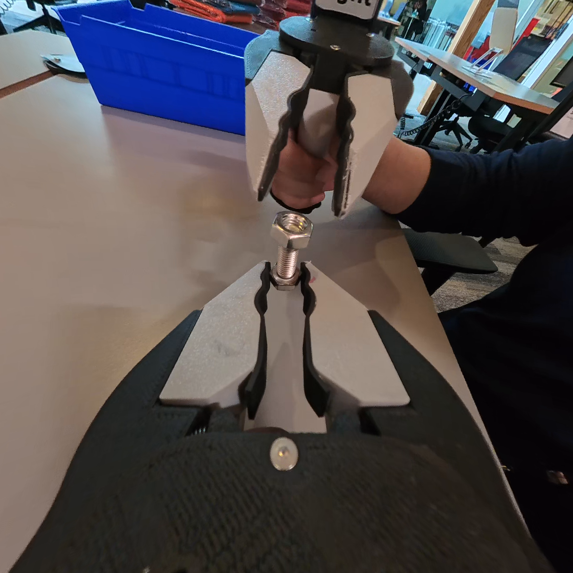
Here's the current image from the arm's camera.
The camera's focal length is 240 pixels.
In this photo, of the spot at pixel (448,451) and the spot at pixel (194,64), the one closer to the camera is the spot at pixel (448,451).
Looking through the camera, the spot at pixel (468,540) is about 4.0 cm away.
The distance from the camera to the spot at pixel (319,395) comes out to 7.2 cm.
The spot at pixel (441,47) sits 418.7 cm from the camera.
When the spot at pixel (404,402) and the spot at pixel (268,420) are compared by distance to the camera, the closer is the spot at pixel (404,402).
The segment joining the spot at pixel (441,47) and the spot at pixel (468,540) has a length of 648.2 cm.
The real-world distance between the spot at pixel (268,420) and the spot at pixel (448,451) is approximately 13.0 cm.
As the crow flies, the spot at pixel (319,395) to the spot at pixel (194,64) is 45.0 cm.
